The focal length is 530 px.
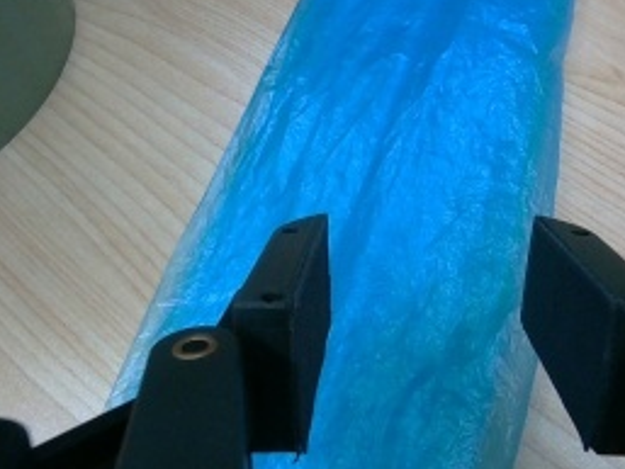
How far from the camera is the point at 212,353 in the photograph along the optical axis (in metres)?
0.071

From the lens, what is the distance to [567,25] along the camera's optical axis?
7.90 inches

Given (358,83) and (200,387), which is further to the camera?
(358,83)

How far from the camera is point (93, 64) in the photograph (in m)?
0.220

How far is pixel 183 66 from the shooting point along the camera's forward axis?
0.215 m

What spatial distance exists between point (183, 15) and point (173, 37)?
0.040 ft

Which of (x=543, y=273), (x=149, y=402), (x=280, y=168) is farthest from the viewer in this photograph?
(x=280, y=168)

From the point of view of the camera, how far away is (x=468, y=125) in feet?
0.577

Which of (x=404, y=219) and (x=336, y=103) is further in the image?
(x=336, y=103)

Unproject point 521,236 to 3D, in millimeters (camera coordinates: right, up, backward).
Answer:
(65, -1, -158)

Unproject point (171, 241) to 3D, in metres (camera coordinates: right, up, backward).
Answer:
(-0.046, -0.002, -0.181)

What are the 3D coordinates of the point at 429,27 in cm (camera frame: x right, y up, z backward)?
(4.5, 7.9, -19.8)

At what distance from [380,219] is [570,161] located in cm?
7.3

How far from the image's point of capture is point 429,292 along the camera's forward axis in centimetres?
15.2

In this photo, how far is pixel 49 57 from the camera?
8.15 inches

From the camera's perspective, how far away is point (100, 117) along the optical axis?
208mm

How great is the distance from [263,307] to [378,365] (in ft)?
0.260

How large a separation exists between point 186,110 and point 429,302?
118 mm

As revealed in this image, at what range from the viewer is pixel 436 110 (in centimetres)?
17.9

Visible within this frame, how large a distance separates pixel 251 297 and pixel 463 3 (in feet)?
0.571

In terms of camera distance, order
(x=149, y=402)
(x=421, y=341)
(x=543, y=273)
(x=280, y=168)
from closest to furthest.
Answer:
(x=149, y=402)
(x=543, y=273)
(x=421, y=341)
(x=280, y=168)

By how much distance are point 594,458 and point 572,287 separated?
8.4 cm

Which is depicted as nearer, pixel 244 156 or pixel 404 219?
pixel 404 219
